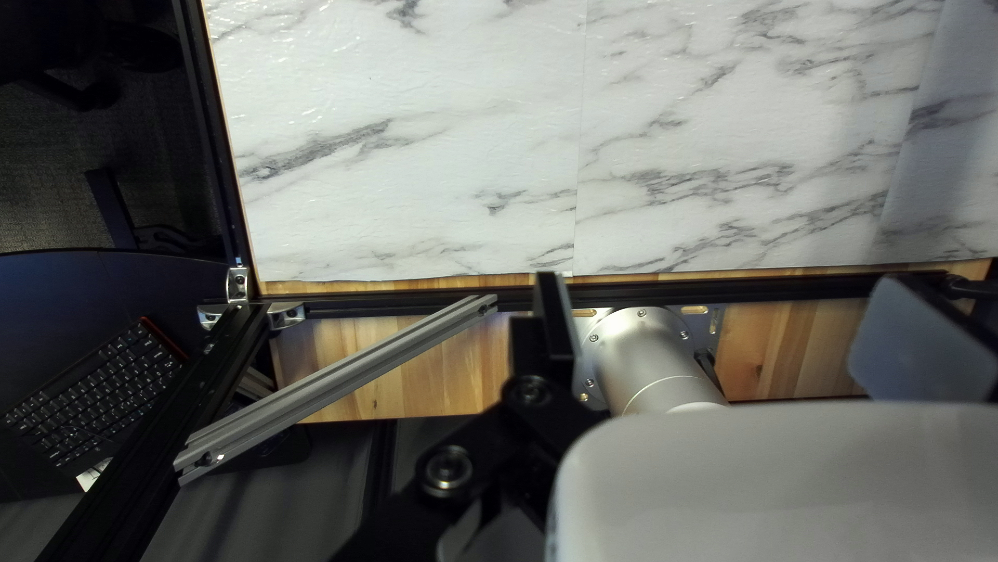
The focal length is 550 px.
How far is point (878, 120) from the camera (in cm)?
50.8
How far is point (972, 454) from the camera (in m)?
0.07
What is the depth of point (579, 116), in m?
0.49
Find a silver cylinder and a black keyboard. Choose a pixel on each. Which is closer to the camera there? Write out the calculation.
Silver cylinder: pixel (649, 375), depth ≈ 47.1 cm
Black keyboard: pixel (74, 420), depth ≈ 78.4 cm
Compare the depths: 47.1 < 78.4
Answer: silver cylinder
